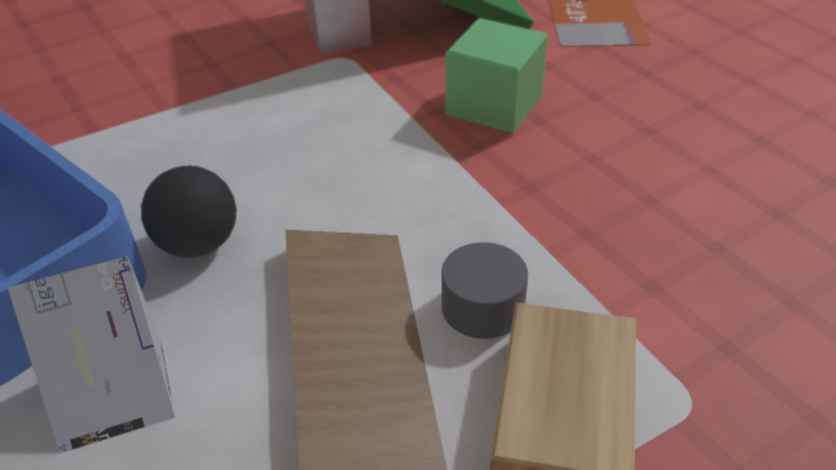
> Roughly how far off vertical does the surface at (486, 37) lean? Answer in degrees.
Approximately 90°.
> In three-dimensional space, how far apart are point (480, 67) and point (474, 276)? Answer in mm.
Approximately 131 millimetres.
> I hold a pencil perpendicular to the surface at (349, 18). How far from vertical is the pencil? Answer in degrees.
Approximately 90°.
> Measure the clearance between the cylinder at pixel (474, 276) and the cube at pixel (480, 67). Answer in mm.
Approximately 103 millimetres.
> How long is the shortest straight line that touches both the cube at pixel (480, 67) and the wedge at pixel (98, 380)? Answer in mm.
Approximately 192 millimetres.
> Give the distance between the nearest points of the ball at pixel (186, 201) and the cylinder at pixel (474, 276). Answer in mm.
Approximately 94 millimetres.
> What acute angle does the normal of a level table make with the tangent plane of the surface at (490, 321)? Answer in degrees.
Approximately 0°.
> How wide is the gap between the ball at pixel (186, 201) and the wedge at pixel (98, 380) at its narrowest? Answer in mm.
Approximately 37 millimetres.
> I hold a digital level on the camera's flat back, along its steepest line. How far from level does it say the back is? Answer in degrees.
Approximately 47°.
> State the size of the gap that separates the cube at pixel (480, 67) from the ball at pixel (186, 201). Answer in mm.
Approximately 128 millimetres.
